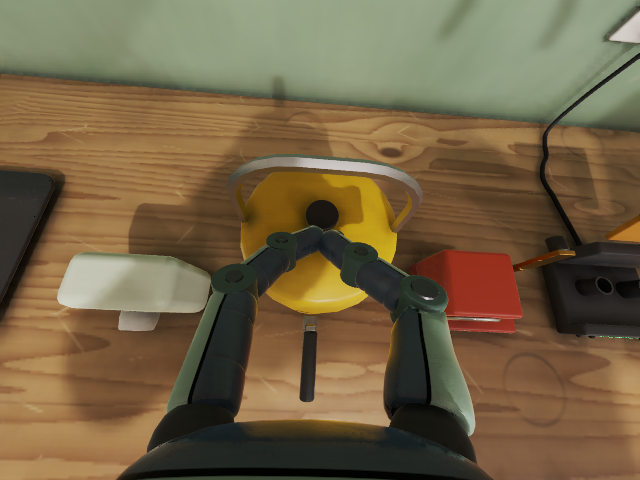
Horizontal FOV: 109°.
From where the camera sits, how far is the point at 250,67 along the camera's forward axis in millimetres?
347

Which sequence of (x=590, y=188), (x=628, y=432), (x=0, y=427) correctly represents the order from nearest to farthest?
(x=0, y=427), (x=628, y=432), (x=590, y=188)

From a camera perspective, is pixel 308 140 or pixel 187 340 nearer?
pixel 187 340

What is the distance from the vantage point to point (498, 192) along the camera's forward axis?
358 mm

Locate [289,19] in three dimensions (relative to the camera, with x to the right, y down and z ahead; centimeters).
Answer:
(-3.8, -27.8, 28.8)

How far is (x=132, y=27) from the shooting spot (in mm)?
304

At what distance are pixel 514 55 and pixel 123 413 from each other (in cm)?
64.9

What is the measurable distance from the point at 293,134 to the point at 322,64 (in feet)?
0.345

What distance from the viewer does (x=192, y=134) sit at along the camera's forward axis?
1.168 ft

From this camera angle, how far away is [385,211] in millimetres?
137

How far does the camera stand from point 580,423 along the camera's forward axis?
0.265 m

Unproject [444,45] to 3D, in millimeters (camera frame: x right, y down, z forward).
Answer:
(167, -261, 307)

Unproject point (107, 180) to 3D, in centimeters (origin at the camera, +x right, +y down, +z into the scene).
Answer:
(-30.0, -8.4, 32.3)

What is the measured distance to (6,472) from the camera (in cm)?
22.1

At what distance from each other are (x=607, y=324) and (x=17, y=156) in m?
0.820

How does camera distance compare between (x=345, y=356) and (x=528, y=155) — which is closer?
(x=345, y=356)

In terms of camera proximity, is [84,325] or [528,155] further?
[528,155]

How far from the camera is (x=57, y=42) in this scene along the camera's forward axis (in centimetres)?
32.6

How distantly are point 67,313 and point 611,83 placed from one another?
31.67 inches

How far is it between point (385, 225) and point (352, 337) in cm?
19.3

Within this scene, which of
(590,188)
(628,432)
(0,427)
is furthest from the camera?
(590,188)

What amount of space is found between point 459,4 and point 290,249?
0.378 meters

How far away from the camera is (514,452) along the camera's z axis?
0.252 meters
